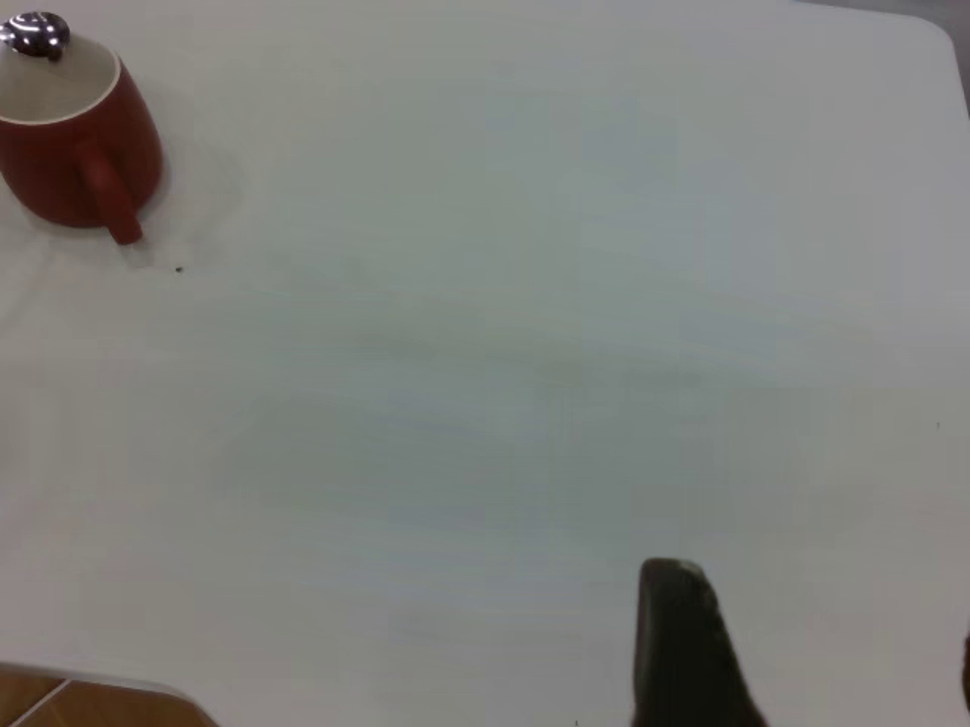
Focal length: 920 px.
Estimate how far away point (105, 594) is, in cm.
45.8
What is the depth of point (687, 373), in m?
0.528
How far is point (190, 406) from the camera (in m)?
0.511
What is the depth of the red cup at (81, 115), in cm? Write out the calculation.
True size: about 10.8 cm
Edges: (81, 38), (81, 226)
Apparent size = 226 - 38 = 188 px
Depth = focal length * true size / apparent size = 920 * 10.8 / 188 = 52.9 cm
